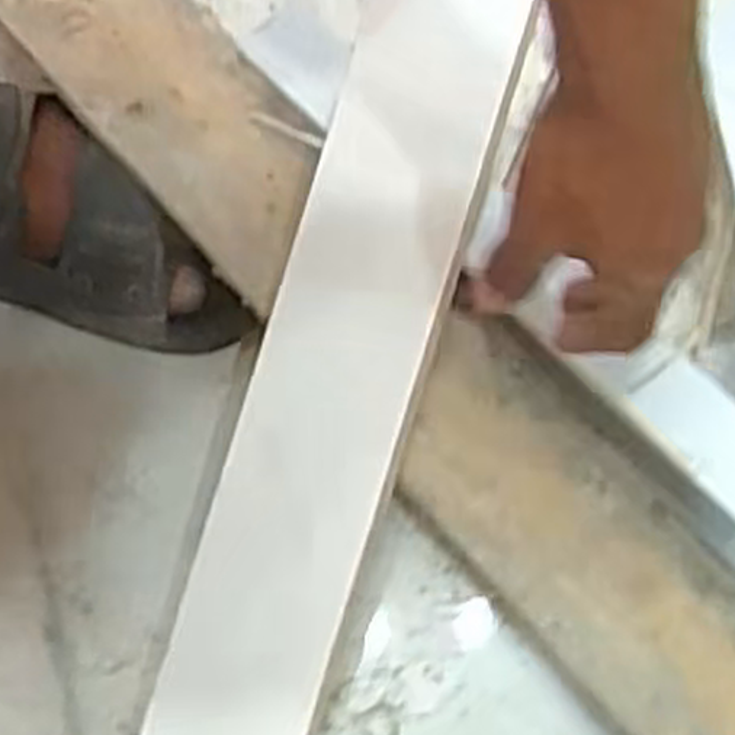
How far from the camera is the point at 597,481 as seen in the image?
54.0cm

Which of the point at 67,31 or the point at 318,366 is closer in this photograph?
the point at 318,366

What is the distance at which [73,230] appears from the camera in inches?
22.26

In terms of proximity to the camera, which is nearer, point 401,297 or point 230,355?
point 401,297

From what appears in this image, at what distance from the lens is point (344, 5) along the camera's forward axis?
0.658 metres

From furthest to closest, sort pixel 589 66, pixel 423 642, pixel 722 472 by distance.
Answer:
pixel 423 642, pixel 722 472, pixel 589 66

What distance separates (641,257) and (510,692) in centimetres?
25.4

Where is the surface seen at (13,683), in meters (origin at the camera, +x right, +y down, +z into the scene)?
(-0.168, 0.151, 0.559)

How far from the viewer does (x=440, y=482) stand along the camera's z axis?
0.523m

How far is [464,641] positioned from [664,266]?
24.0 cm

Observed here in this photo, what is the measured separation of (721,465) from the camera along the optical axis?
48.3cm

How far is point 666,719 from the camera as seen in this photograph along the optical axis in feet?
1.634

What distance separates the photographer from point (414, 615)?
558mm

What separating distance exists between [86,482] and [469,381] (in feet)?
0.648

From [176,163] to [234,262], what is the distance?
58 millimetres

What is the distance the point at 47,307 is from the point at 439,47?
23.2 centimetres

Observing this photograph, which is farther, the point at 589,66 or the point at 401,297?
the point at 401,297

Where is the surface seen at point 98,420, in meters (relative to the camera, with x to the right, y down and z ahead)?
(-0.135, 0.027, 0.596)

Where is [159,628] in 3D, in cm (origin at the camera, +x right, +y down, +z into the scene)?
(-10.0, 12.5, 56.0)

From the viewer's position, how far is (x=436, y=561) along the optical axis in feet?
1.856

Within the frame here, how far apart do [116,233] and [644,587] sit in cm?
29.8

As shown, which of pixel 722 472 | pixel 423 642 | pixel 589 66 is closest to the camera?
pixel 589 66

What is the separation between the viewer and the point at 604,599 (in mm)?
517
